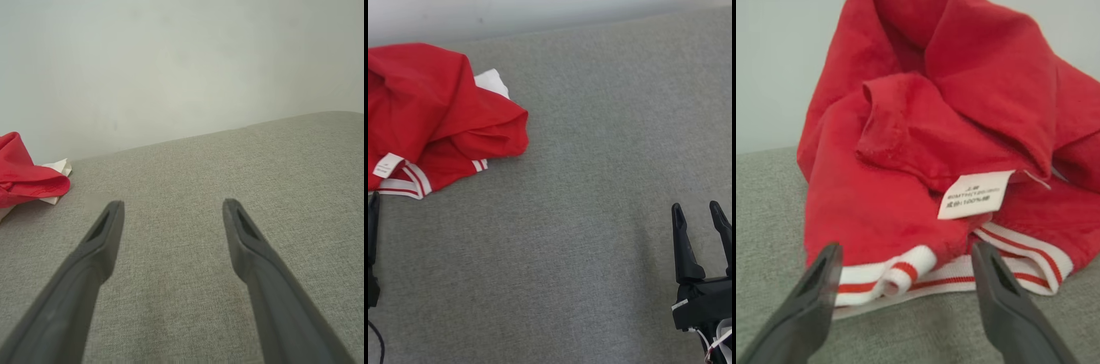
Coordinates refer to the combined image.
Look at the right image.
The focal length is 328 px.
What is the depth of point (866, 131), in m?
0.124
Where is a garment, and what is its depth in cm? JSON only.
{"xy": [943, 136], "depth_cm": 12.5}
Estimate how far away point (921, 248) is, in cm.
10.7
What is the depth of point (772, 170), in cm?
21.7
